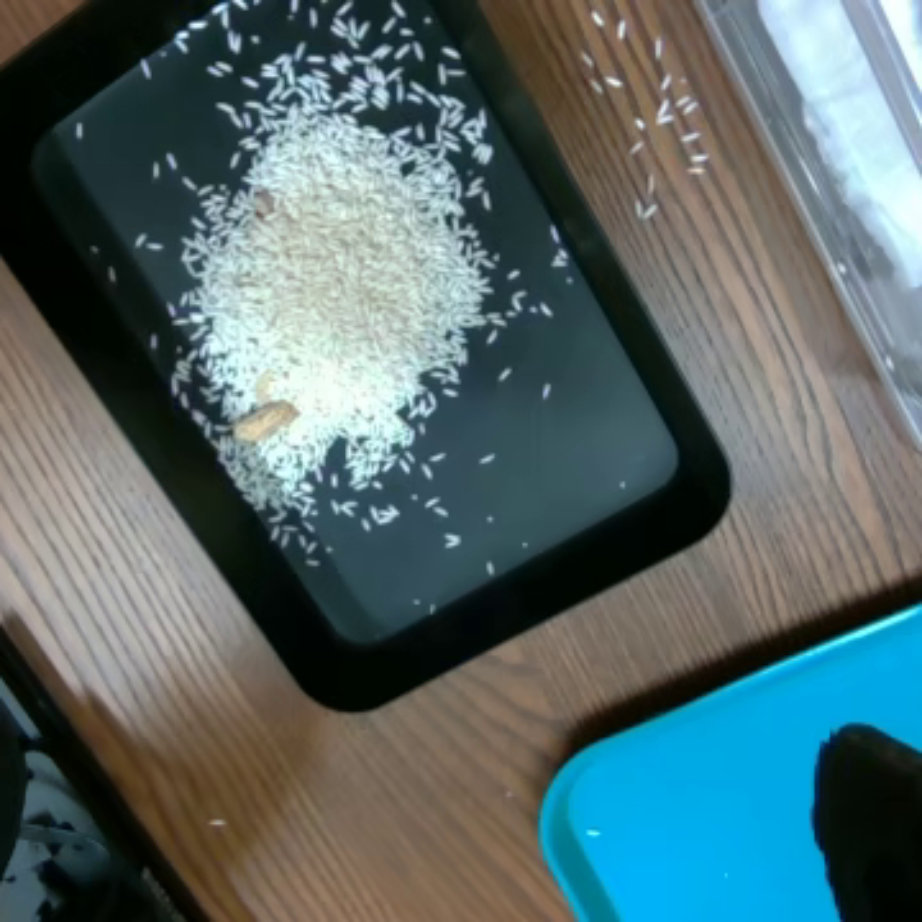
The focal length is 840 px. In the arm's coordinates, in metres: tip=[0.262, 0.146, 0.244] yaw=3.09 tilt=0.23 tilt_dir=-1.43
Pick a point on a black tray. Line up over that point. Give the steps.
Black tray: pixel (600, 490)
Where the gripper would land: (449, 405)
Gap right in the picture ≈ 0.063 m
Gap up in the picture ≈ -0.034 m
Picture right, in the arm's axes = (cos(yaw), sin(yaw)) = (cos(3.09), sin(3.09)) = (-0.999, 0.052)
Picture up, in the arm's axes = (-sin(yaw), cos(yaw)) = (-0.052, -0.999)
Move = gap right · picture right + gap up · picture up = 0.063 · (-0.999, 0.052) + (-0.034) · (-0.052, -0.999) = (-0.061, 0.037) m
Target = tip + move = (0.262, 0.146) + (-0.061, 0.037) = (0.201, 0.183) m
Distance to move = √((-0.061)² + 0.037²) = 0.071 m
Already lined up (within 0.02 m)? 0.071 ≥ 0.02, so no
